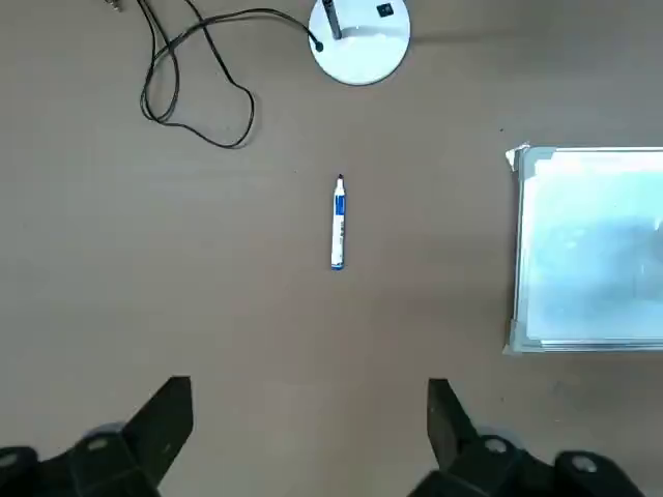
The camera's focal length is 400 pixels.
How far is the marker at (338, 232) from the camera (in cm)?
58.1
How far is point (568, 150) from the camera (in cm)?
55.6
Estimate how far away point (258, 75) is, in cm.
56.6
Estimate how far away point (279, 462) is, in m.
0.636
